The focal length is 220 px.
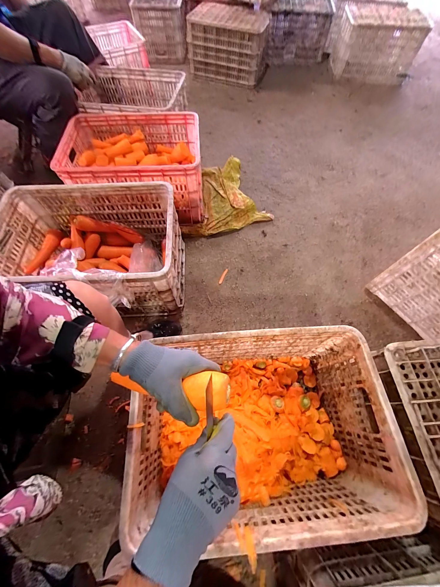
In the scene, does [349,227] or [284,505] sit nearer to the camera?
[284,505]

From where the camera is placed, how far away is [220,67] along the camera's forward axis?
1.482 metres

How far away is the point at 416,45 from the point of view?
1.405 meters

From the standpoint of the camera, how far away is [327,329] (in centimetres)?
51.7

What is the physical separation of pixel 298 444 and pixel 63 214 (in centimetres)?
103.0

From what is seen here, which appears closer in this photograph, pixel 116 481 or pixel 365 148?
pixel 116 481

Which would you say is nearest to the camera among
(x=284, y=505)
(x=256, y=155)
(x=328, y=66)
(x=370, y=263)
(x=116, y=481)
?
(x=284, y=505)

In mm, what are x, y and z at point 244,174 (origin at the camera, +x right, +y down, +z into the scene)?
(124, -599, 1129)

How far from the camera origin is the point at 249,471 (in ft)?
1.647

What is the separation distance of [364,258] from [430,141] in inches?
38.52

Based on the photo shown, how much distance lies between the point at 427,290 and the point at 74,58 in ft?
4.935

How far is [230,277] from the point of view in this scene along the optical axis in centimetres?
89.2

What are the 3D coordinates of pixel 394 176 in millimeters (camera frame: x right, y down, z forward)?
(874, -586, 1125)

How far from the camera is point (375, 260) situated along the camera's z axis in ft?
3.054

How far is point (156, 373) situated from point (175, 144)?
101.4 centimetres

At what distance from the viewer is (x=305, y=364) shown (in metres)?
0.722

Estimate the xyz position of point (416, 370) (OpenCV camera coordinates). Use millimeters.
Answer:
(425, 166, 487)

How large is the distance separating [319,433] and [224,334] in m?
0.403

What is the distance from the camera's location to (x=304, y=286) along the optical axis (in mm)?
878

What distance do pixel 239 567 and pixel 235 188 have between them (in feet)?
4.099

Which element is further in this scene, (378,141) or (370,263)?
(378,141)

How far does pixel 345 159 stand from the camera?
3.867 ft

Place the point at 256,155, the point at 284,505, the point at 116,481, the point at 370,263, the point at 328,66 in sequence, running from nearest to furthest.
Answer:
the point at 284,505 < the point at 116,481 < the point at 370,263 < the point at 256,155 < the point at 328,66
